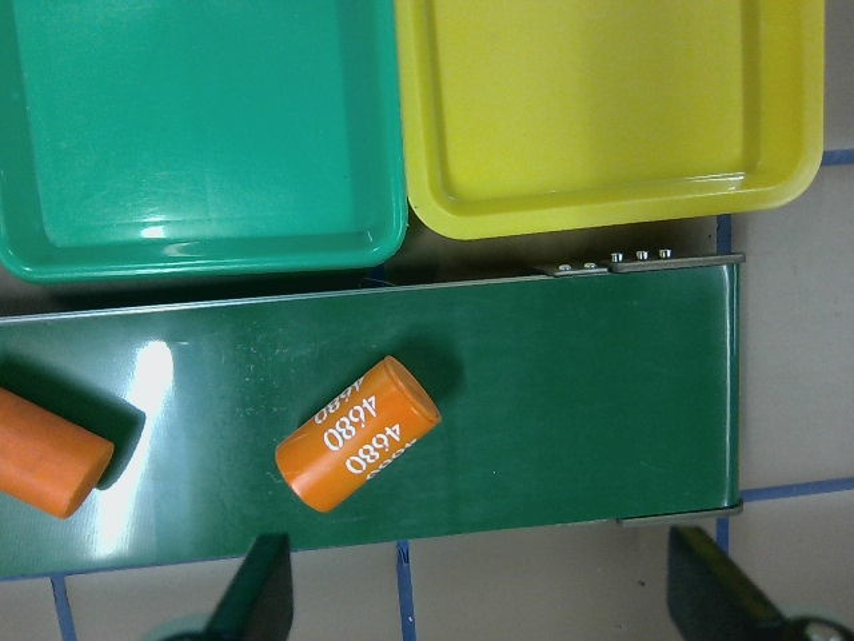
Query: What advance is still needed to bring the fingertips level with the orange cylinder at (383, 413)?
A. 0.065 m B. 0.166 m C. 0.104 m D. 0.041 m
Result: B. 0.166 m
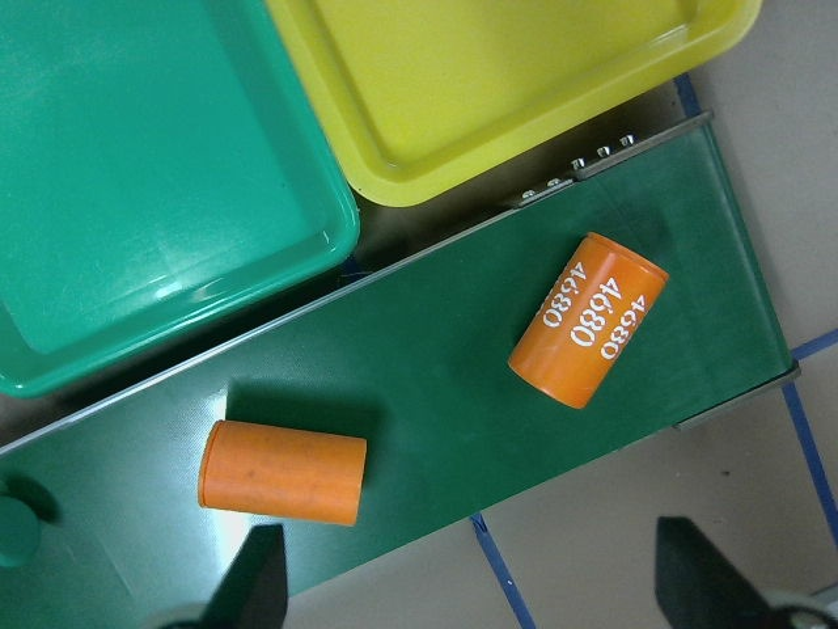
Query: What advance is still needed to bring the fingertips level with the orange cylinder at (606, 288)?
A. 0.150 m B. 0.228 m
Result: A. 0.150 m
